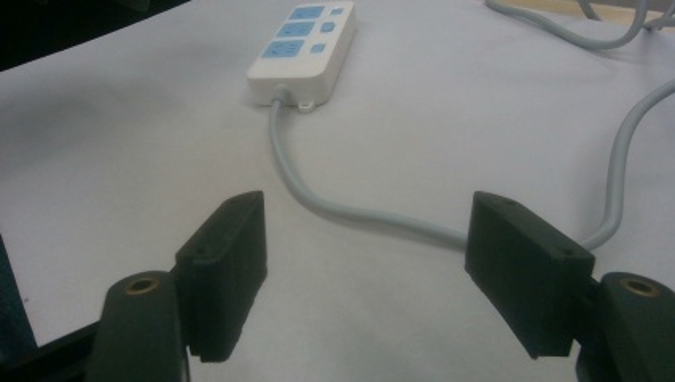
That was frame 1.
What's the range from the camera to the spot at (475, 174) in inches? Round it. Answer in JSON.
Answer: {"value_in": 9}
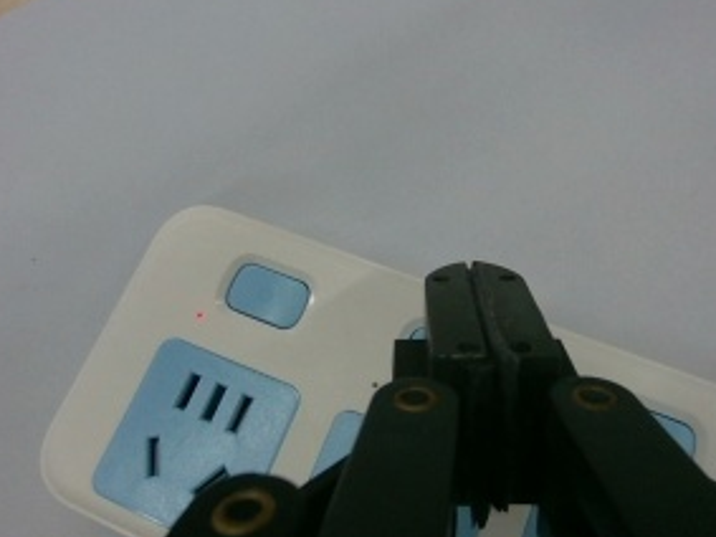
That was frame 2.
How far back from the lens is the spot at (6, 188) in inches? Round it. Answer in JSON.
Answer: {"value_in": 7}
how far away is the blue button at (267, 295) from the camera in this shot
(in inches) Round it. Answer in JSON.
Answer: {"value_in": 5}
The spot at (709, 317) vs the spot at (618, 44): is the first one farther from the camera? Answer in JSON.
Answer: {"value": false}
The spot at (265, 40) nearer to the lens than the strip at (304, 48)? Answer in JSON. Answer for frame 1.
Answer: {"value": false}
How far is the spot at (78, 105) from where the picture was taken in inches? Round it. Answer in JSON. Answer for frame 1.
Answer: {"value_in": 13}
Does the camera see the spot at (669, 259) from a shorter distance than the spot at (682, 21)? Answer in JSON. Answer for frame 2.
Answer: {"value": true}
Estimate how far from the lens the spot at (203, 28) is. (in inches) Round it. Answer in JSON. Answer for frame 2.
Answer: {"value_in": 8}
